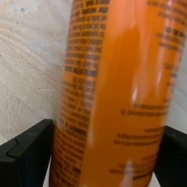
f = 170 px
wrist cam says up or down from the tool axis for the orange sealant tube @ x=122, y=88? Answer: up
